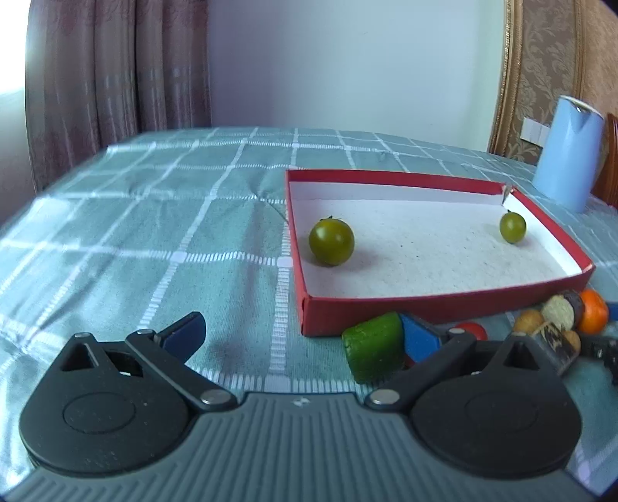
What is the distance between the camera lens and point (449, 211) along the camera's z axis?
1.045 feet

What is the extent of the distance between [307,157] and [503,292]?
1.162 feet

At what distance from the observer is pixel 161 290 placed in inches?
7.59

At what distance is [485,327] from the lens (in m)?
0.175

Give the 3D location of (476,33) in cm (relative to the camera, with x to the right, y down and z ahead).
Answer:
(68.8, -83.8, 73.8)

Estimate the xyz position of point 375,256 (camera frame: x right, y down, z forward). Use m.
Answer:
(0.062, 0.009, 0.238)

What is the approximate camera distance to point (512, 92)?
738 millimetres

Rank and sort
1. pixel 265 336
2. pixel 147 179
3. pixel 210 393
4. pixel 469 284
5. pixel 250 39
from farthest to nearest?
pixel 250 39, pixel 147 179, pixel 469 284, pixel 265 336, pixel 210 393

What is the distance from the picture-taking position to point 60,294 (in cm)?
17.2

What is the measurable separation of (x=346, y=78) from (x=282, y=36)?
0.326m

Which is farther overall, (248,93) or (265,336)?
(248,93)

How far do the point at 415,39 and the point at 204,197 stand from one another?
107.1 centimetres

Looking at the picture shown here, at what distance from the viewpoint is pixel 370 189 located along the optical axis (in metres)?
0.320

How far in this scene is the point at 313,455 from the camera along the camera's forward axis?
43 mm

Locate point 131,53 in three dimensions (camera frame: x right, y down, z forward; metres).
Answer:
(-0.566, -0.642, 0.676)

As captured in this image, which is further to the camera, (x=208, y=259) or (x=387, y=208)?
(x=387, y=208)

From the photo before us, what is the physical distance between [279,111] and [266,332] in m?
1.173

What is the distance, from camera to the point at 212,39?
100.9 cm

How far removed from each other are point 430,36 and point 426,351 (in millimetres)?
1205

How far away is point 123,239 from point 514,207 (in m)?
0.489

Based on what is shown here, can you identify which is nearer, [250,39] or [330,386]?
[330,386]

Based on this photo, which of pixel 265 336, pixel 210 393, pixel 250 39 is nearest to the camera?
pixel 210 393

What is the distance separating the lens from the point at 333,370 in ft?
0.496
